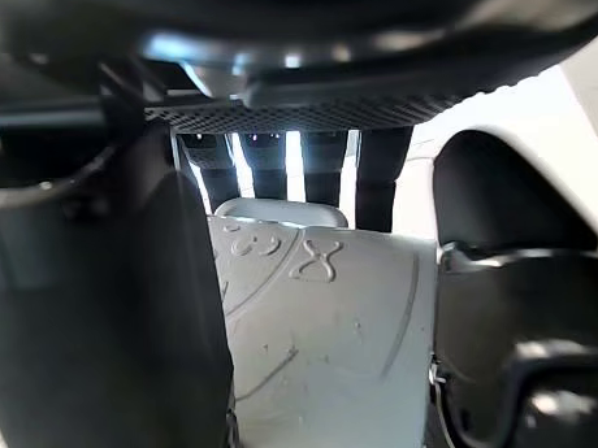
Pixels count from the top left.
point x=219, y=129 z-depth:
0.084 meters.
depth reading for point x=402, y=396:
0.081 meters.
distance from the cup located at x=315, y=346 to point x=402, y=396:
0.021 meters.
camera range to the cup located at x=315, y=346:
0.087 meters.
point x=364, y=385 camera distance:
0.083 meters.
point x=323, y=409 z-depth:
0.083 meters.
